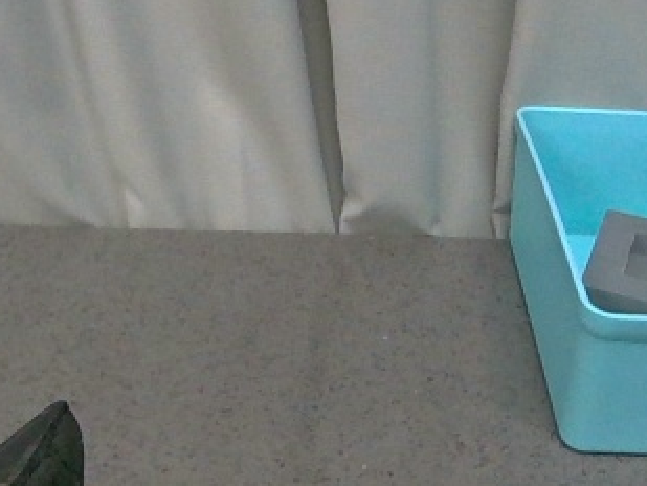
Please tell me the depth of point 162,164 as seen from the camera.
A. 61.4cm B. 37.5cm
A
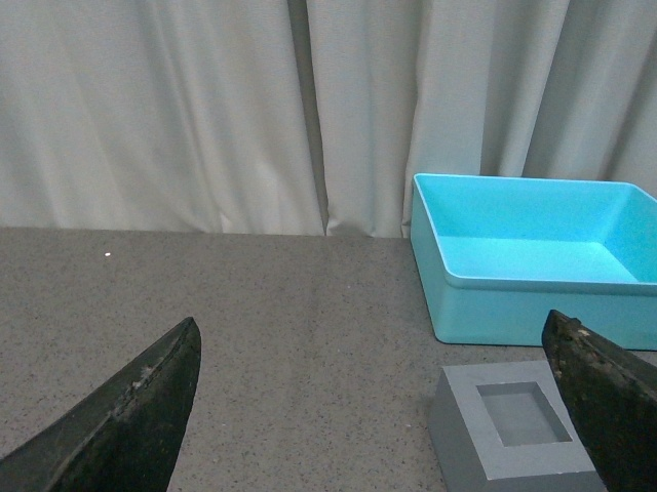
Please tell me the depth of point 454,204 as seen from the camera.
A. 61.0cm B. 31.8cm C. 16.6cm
A
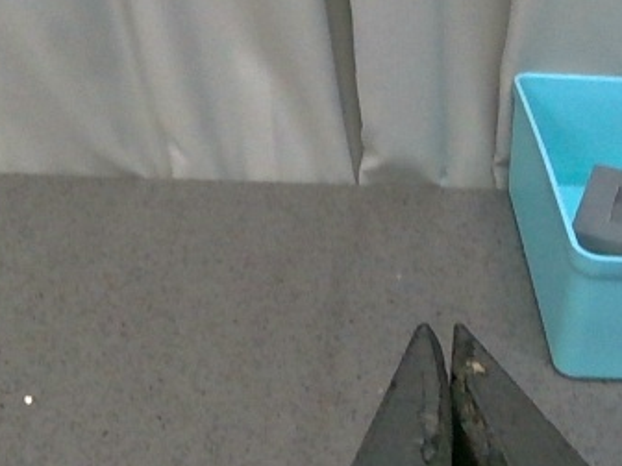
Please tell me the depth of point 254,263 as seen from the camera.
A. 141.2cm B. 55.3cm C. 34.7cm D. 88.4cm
B
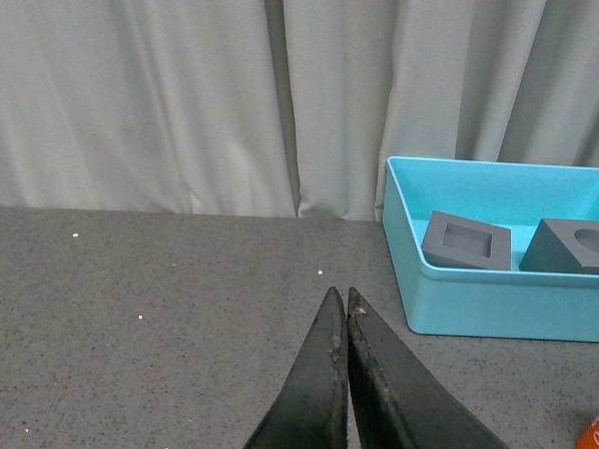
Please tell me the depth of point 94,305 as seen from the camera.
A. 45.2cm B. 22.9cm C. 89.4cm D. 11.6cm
A
